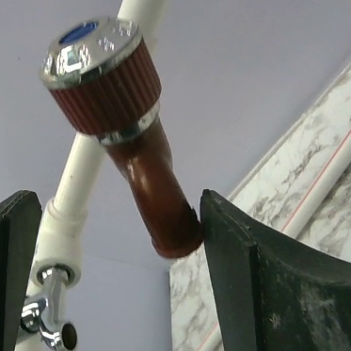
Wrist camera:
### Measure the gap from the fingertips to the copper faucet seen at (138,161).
1.4 inches

